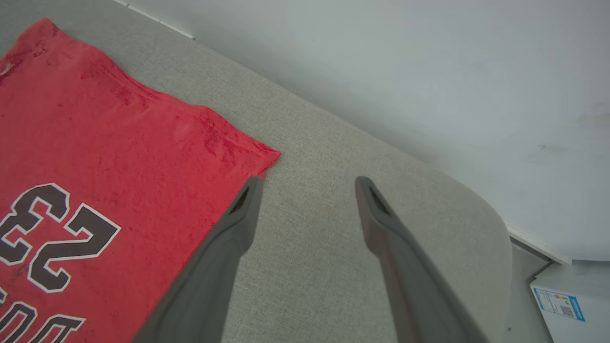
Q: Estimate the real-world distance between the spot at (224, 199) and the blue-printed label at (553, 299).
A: About 96.3 centimetres.
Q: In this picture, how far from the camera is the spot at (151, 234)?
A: About 22.7 centimetres.
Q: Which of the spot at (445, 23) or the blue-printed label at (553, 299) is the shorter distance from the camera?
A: The spot at (445, 23).
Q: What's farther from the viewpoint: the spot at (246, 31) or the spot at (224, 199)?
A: The spot at (246, 31).
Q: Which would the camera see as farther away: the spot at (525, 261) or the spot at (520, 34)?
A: The spot at (525, 261).
